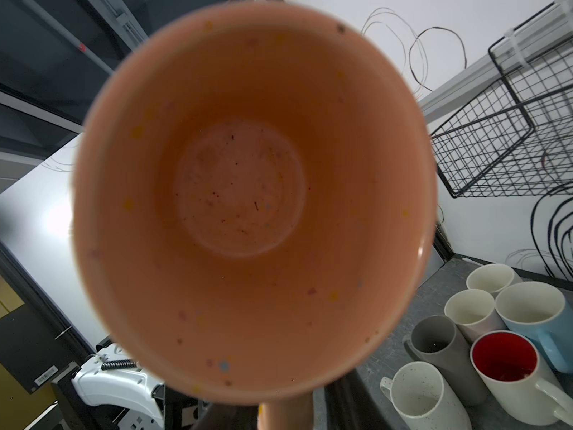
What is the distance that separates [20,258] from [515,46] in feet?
3.816

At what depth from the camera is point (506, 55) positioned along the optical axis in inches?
12.00

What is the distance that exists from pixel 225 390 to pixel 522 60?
0.442 metres

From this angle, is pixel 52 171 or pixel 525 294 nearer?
pixel 525 294

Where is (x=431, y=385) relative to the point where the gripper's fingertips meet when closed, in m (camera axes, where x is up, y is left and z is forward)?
(-0.221, -0.246, 0.308)

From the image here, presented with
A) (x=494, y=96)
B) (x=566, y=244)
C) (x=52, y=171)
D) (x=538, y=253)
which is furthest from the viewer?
(x=52, y=171)

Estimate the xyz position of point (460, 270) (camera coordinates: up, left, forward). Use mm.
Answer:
(-144, -484, 656)

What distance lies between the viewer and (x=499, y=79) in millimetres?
319

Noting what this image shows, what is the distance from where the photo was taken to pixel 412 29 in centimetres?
44.8

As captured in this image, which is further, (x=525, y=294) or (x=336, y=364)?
(x=525, y=294)

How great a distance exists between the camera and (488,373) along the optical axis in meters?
0.370

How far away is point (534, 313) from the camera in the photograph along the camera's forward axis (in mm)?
372

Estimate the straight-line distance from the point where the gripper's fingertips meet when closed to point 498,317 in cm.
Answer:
46.4

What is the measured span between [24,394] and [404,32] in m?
1.310

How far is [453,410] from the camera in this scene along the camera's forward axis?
13.54 inches

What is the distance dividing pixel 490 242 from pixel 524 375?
33.9 cm

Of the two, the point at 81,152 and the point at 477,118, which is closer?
the point at 81,152

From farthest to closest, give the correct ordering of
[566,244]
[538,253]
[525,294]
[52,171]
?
[52,171], [538,253], [566,244], [525,294]

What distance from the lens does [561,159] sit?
0.365 metres

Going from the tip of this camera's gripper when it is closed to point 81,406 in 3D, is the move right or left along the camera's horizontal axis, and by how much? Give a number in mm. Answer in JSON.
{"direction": "left", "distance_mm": 292}

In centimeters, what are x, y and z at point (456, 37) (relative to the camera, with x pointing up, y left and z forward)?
(27.6, -28.4, 39.1)

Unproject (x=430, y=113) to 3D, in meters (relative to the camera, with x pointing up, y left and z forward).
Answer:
(0.188, -0.286, 0.468)

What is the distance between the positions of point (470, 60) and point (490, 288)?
0.406m

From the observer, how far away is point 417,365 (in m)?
0.410

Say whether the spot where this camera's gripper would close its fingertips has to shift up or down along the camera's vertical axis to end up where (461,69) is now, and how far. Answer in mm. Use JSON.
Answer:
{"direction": "up", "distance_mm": 288}

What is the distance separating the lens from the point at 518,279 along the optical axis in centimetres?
43.0

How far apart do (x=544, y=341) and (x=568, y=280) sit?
0.878ft
